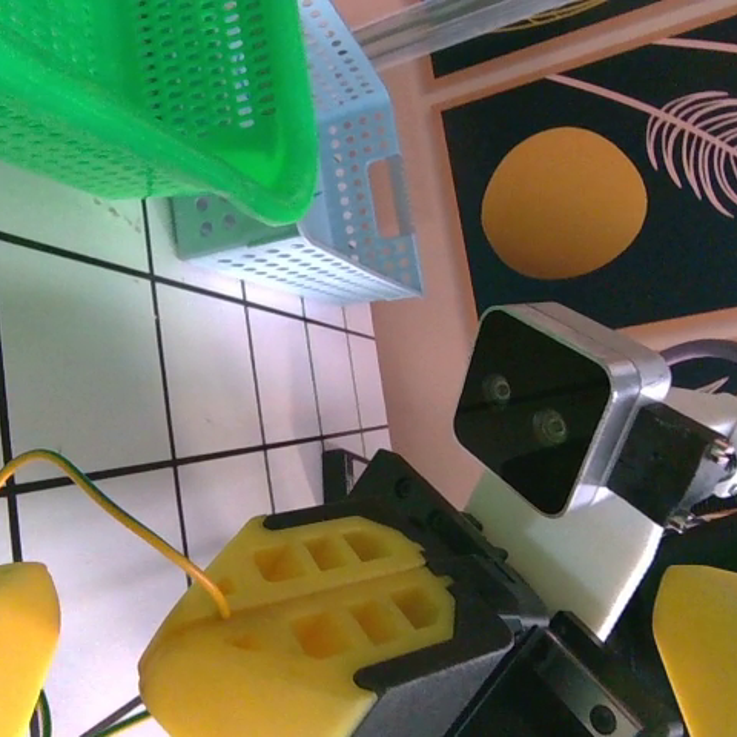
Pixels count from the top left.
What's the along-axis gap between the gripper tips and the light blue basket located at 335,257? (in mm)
That'd be 283 millimetres.
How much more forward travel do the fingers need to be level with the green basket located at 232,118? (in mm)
Around 265 millimetres to go.
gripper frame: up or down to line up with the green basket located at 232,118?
Move the gripper up.
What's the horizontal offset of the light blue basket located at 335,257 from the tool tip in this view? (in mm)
Around 8 millimetres left.
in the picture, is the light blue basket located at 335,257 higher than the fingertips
Yes.
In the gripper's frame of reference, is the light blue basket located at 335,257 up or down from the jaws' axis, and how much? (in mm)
The gripper should go 27 millimetres down.
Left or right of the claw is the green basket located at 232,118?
It's left for the green basket located at 232,118.
